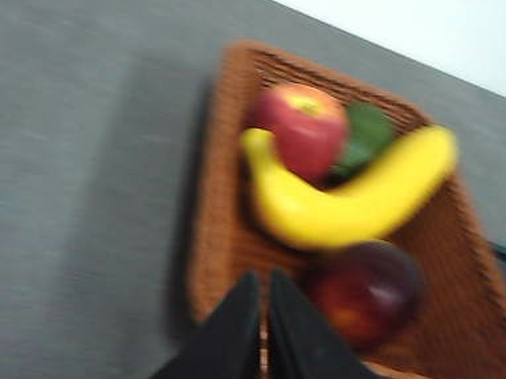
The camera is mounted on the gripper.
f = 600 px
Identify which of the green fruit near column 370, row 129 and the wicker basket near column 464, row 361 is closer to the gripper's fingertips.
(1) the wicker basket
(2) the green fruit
(1) the wicker basket
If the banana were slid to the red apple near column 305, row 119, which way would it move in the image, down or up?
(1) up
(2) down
(1) up
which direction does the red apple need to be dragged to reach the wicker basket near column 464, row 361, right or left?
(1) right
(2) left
(1) right
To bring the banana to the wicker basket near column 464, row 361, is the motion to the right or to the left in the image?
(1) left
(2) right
(2) right
